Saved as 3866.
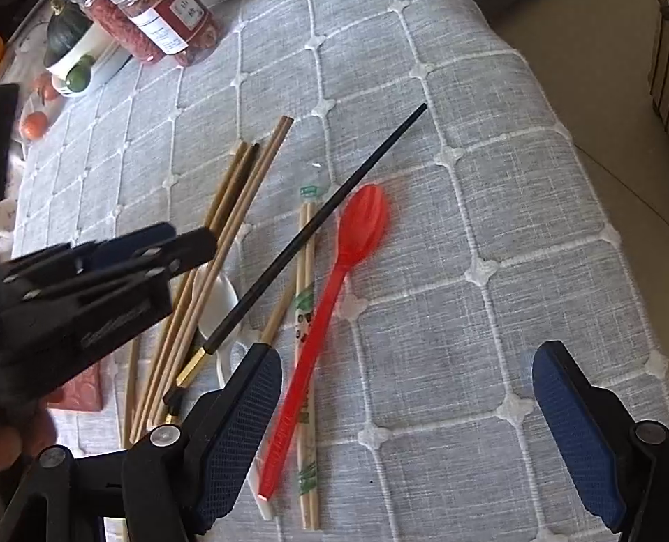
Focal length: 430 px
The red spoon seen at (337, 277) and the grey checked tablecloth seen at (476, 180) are four inches apart.
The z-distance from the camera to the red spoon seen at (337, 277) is nine inches.
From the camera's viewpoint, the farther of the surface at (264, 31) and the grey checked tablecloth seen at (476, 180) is the surface at (264, 31).
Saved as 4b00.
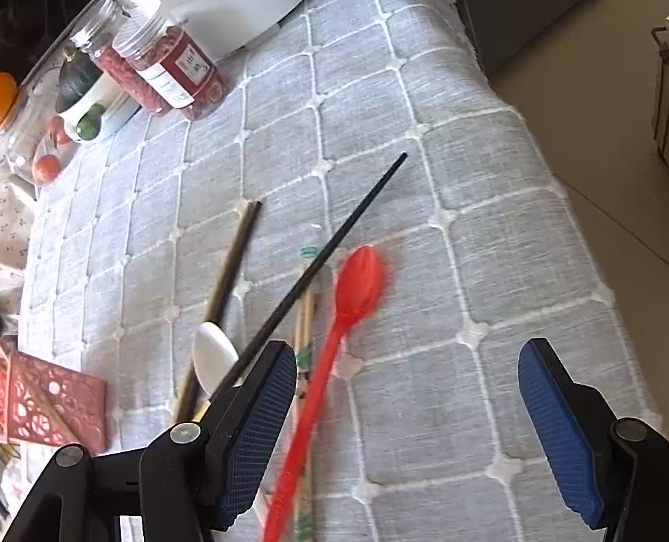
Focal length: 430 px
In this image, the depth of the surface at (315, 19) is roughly fourteen inches.
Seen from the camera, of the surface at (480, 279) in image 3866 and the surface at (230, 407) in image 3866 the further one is the surface at (480, 279) in image 3866.
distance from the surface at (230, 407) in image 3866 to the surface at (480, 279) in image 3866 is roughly six inches
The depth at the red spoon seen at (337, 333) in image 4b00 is nine inches.
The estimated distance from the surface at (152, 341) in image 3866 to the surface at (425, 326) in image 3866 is eight inches.
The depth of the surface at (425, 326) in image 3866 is eight inches.
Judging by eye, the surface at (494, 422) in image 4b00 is seven inches from the camera.
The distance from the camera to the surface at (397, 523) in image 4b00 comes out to seven inches.
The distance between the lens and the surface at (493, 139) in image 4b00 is nine inches.
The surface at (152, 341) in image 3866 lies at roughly twelve inches from the camera.
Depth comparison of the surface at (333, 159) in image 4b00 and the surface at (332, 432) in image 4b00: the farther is the surface at (333, 159) in image 4b00.
